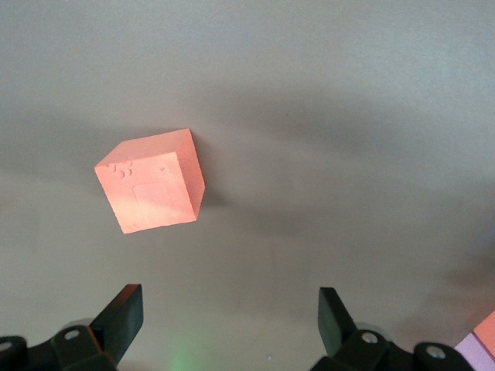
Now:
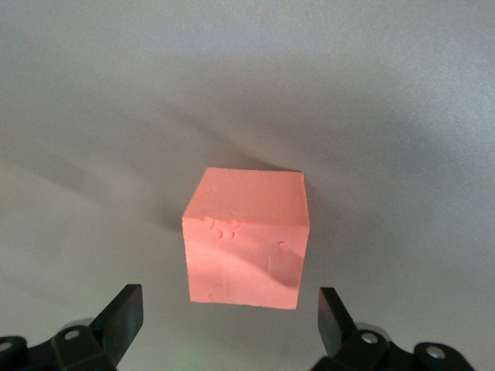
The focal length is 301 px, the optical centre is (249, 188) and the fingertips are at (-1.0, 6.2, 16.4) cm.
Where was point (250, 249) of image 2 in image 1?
[145, 179]
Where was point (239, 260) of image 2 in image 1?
[141, 191]
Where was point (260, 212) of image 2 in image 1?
[147, 153]
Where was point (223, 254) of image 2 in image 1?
[129, 189]
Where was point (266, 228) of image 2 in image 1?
[149, 160]
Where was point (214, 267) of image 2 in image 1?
[128, 200]
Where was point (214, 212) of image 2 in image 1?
[116, 160]
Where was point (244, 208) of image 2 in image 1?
[137, 154]
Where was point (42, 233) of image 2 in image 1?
[19, 228]
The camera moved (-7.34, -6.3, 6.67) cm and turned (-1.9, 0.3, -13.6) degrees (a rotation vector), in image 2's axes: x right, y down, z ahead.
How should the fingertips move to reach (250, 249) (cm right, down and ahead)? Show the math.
Same point in image 1: (145, 179)
Lens distortion: small
With the camera's turn undone = (145, 179) rotated by (1.9, -0.3, 13.6) degrees = (149, 145)
Parallax in y = 145 - 249 = -104 px
Pixels from centre = 145 - 188 = -43 px
Depth = (focal length · move down - pixels from centre · move ahead) / parallax = (301 · (-6.3) - (-43) · 6.67) / (-104) = (-1896.3 - (-286.81)) / (-104) = -1609.49 / (-104) = 15.5 cm
Right of the camera = (x - centre x) · depth / focal length = (250 - 249) · 15.5 / 301 = 0.1 cm
Down from the camera = (y - centre y) · depth / focal length = (249 - 188) · 15.5 / 301 = 3.1 cm
Offset = (right, down, depth) - fingertips = (0.1, 3.1, 15.5) - (-1.0, 6.2, 16.4) = (1.1, -3.1, -0.9) cm
Would the fingertips close on that exact spot? no
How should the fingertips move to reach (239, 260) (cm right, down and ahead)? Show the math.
Same point in image 1: (141, 191)
Lens distortion: small
With the camera's turn undone = (141, 191) rotated by (1.9, -0.3, 13.6) degrees = (143, 155)
Parallax in y = 155 - 260 = -105 px
Pixels from centre = 155 - 188 = -33 px
Depth = (focal length · move down - pixels from centre · move ahead) / parallax = (301 · (-6.3) - (-33) · 6.67) / (-105) = (-1896.3 - (-220.11)) / (-105) = -1676.19 / (-105) = 16.0 cm
Right of the camera = (x - centre x) · depth / focal length = (239 - 249) · 16.0 / 301 = -0.5 cm
Down from the camera = (y - centre y) · depth / focal length = (260 - 188) · 16.0 / 301 = 3.8 cm
Offset = (right, down, depth) - fingertips = (-0.5, 3.8, 16.0) - (-1.0, 6.2, 16.4) = (0.5, -2.4, -0.4) cm
Would the fingertips close on that exact spot? no
